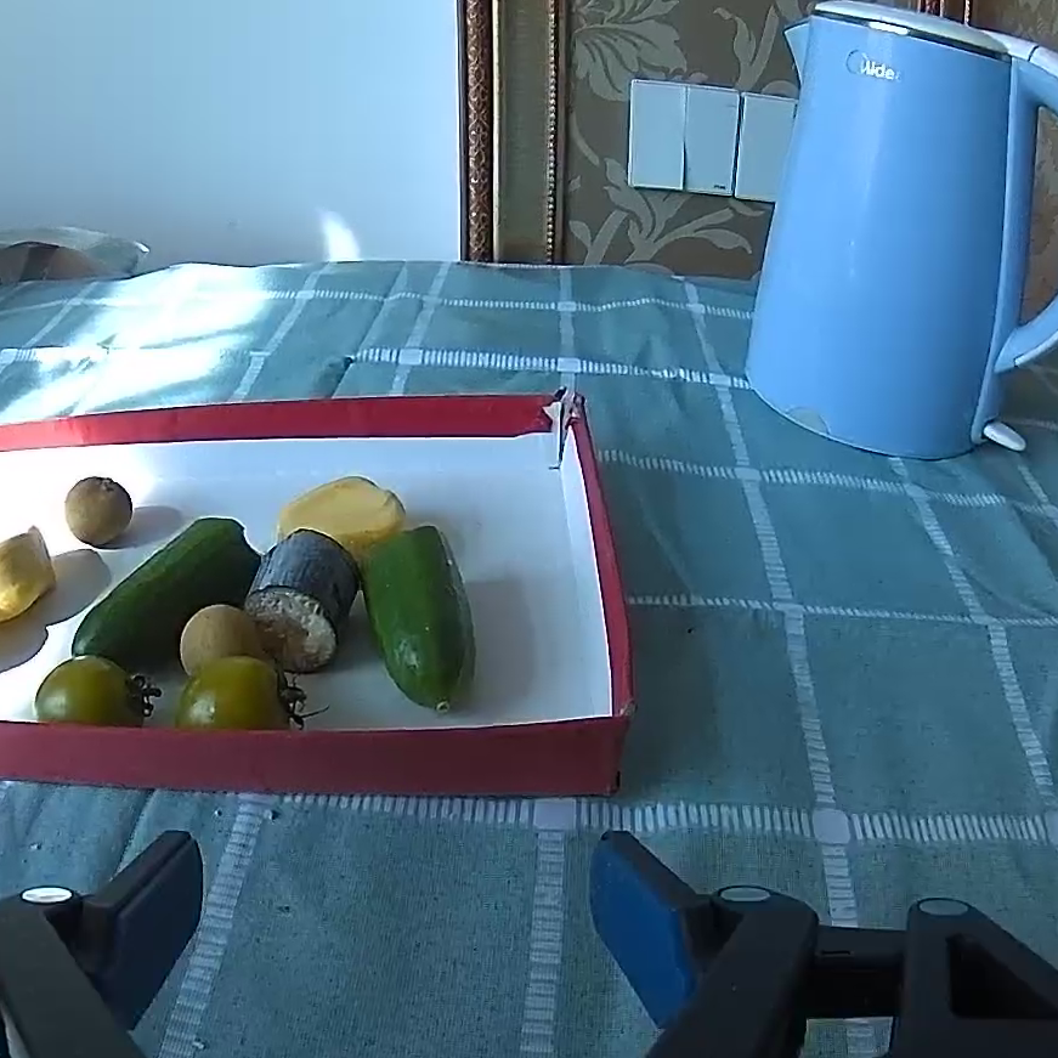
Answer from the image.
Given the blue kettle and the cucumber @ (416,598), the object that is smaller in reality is the cucumber.
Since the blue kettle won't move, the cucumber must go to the right in the image to meet it.
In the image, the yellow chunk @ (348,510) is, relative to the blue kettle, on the left.
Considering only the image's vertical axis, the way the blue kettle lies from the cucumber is up.
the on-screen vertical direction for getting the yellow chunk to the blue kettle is up
